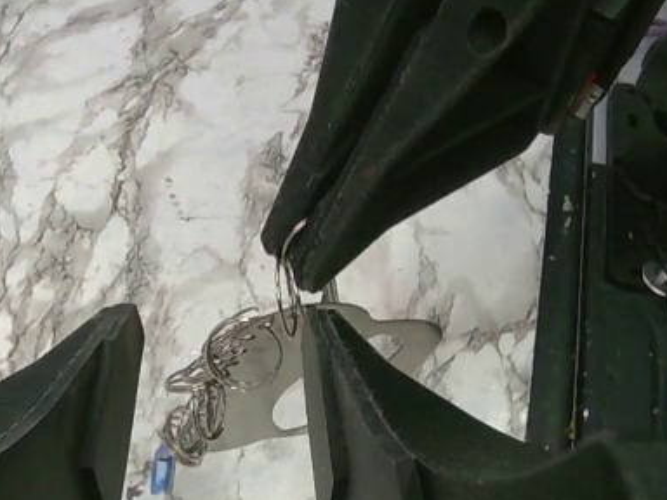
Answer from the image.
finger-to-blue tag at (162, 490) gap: 263mm.
